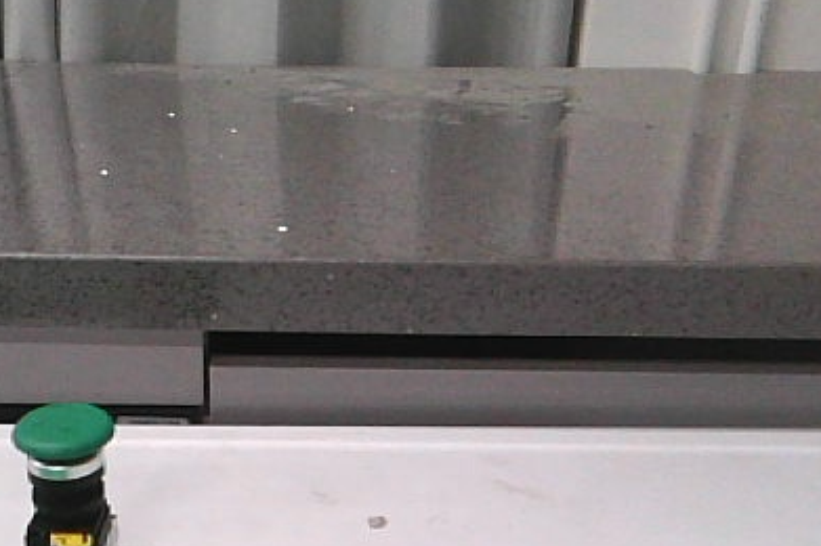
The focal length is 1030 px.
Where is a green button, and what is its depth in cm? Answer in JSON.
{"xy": [59, 433], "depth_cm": 39.4}
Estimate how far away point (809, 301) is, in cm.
52.0
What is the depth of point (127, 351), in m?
0.551
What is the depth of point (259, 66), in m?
1.065
